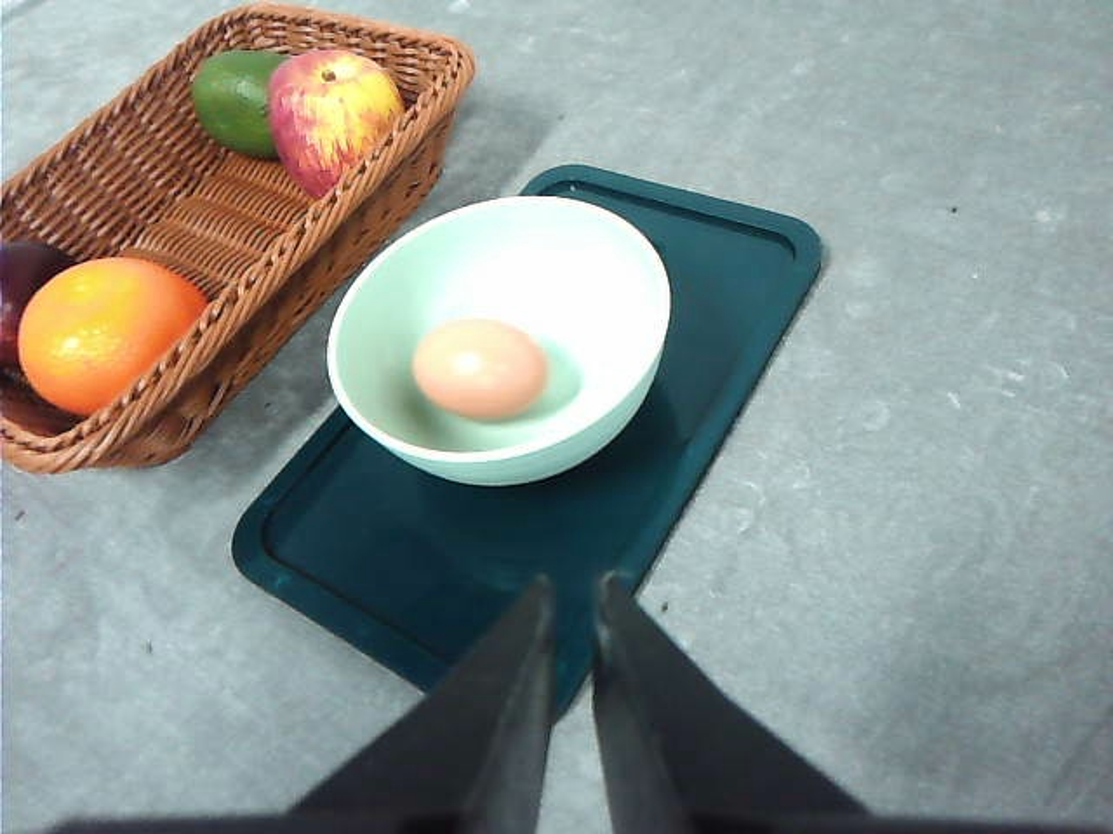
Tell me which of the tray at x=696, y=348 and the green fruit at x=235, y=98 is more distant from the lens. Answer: green fruit
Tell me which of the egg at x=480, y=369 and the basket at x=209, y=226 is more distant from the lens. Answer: basket
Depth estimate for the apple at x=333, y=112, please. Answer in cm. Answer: 38
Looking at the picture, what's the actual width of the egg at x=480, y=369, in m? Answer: 0.06
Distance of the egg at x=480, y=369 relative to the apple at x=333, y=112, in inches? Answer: 7
